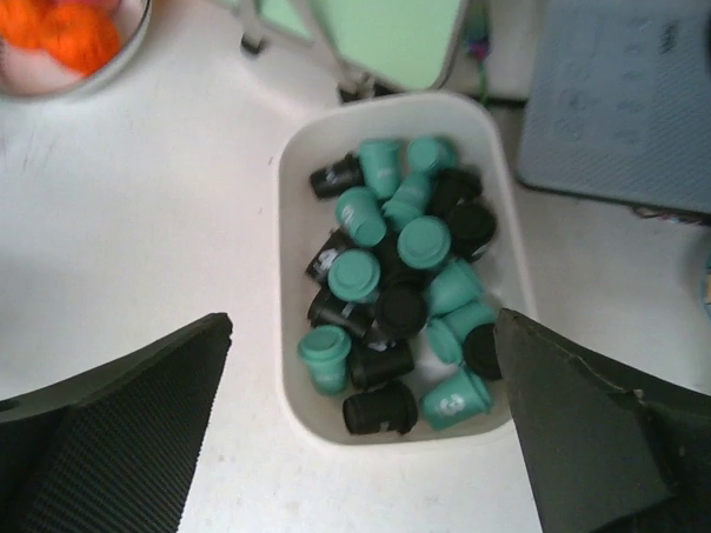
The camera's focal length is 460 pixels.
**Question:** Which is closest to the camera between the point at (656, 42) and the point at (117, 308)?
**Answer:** The point at (656, 42).

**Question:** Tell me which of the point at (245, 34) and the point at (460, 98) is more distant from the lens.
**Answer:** The point at (245, 34).

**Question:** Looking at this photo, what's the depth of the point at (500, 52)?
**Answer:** Approximately 16.2 inches.

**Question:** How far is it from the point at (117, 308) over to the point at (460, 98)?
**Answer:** Approximately 12.8 inches.

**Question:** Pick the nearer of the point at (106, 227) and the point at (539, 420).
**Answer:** The point at (539, 420).

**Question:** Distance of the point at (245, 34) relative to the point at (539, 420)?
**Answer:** Approximately 17.8 inches.

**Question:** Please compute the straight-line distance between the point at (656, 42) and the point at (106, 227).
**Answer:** Approximately 18.8 inches.

